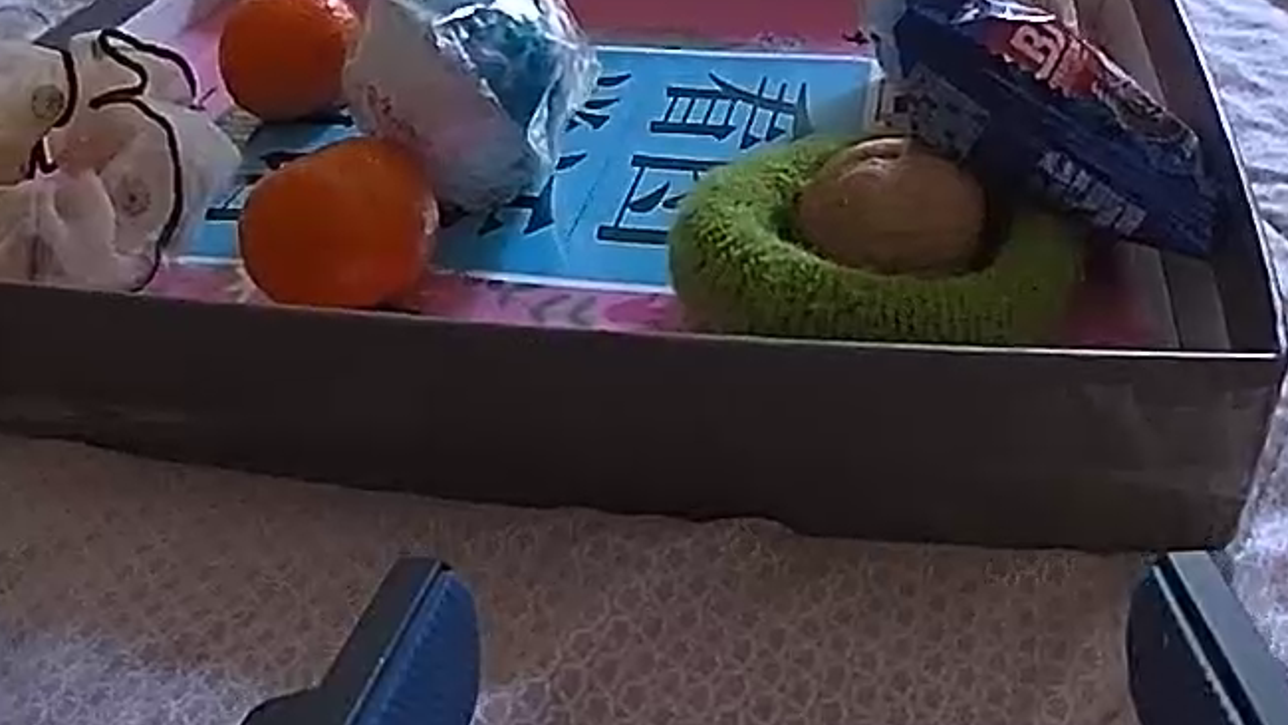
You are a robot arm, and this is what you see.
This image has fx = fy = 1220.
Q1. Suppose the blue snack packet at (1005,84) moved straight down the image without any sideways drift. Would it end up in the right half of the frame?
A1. yes

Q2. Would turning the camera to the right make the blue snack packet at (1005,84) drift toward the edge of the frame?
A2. no

